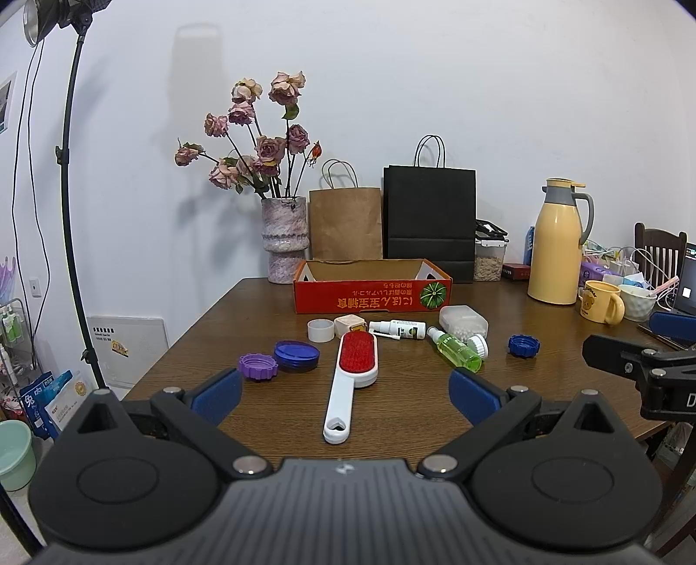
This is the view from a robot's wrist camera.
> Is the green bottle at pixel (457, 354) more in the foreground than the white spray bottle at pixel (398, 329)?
yes
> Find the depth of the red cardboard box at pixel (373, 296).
65.2 cm
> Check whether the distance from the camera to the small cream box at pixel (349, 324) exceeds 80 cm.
no
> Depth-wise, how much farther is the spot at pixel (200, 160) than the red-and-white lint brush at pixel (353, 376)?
50.5 cm
